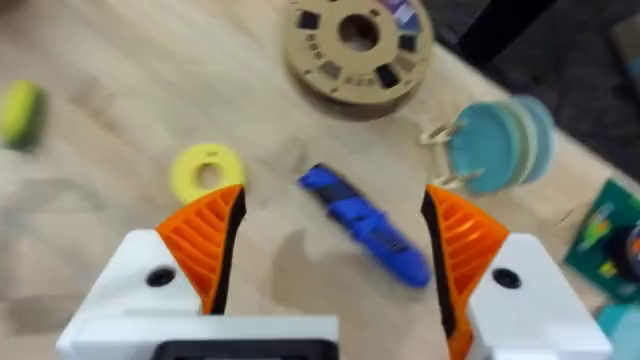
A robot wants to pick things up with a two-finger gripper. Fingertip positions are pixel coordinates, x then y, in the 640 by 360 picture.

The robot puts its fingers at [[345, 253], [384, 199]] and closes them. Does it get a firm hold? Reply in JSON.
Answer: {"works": true}

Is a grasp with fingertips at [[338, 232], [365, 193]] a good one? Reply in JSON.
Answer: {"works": true}

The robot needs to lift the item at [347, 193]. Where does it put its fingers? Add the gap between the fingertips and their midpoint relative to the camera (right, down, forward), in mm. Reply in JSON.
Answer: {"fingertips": [[346, 244], [384, 205]], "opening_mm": 72, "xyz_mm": [54, 66, 482]}

